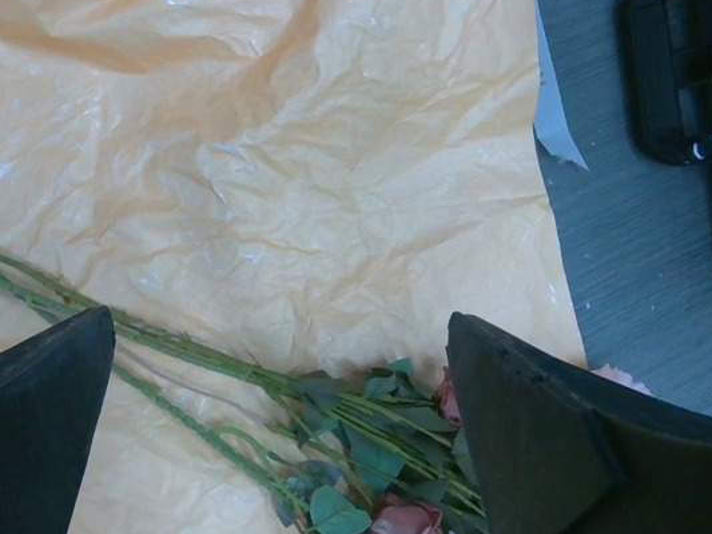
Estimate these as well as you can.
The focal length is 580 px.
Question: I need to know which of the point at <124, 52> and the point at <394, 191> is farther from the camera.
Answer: the point at <394, 191>

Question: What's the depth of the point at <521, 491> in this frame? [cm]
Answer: about 10.8 cm

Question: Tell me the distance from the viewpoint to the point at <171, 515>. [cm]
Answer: about 31.8 cm

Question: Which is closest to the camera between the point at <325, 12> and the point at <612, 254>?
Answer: the point at <325, 12>

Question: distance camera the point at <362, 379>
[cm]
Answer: about 35.6 cm

